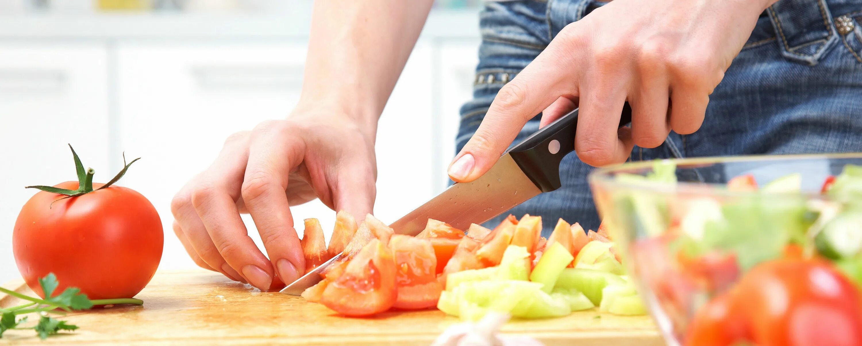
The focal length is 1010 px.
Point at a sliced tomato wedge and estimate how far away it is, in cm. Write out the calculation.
Position in the image: (364, 283)
Edge pixels: (337, 311), (391, 253)
Size in the image = √((391 − 337)² + (311 − 253)²) = 79 px
Actual size ≈ 3.8 cm
Distance from the camera = focal length × actual size / size in the image = 1010 × 3.8 / 79 = 48.6 cm
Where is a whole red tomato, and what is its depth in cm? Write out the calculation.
Position in the image: (90, 239)
Edge pixels: (12, 232), (162, 244)
Size in the image = √((162 − 12)² + (244 − 232)²) = 150 px
Actual size ≈ 7.5 cm
Distance from the camera = focal length × actual size / size in the image = 1010 × 7.5 / 150 = 50.5 cm
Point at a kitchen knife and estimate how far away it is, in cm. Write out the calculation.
Position in the image: (490, 187)
Edge pixels: (289, 293), (630, 110)
Size in the image = √((630 − 289)² + (293 − 110)²) = 387 px
Actual size ≈ 21.9 cm
Distance from the camera = focal length × actual size / size in the image = 1010 × 21.9 / 387 = 57.2 cm
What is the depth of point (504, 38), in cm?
69.2
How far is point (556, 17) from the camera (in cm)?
65.9
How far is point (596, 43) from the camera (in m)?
0.536
